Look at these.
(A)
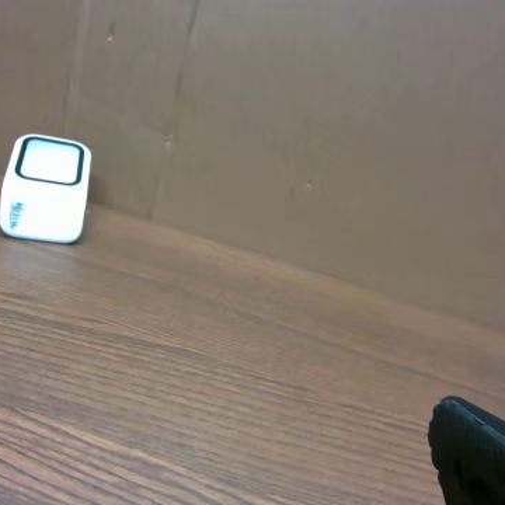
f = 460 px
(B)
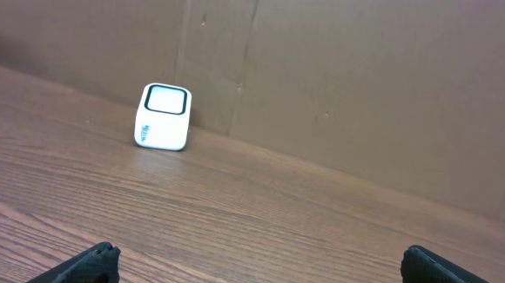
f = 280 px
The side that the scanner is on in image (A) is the left.
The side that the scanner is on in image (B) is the left.
